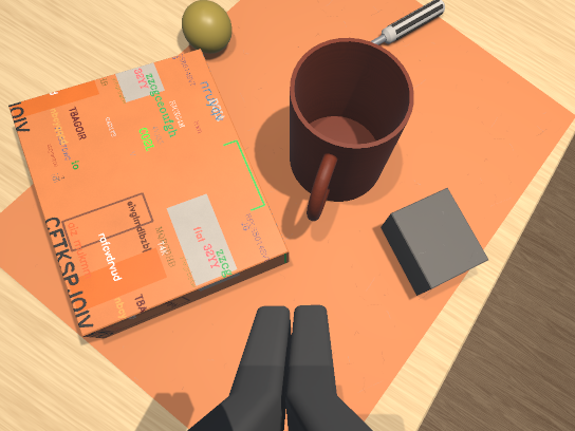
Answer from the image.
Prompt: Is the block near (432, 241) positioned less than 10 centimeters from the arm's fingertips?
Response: No

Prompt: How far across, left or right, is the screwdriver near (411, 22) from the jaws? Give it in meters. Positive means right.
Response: 0.09

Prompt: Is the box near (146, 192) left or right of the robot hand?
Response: left

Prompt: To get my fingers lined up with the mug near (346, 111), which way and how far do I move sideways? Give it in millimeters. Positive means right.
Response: 27

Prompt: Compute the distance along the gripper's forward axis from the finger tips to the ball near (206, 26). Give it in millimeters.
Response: 319

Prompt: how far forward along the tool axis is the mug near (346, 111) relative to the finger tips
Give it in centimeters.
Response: 30

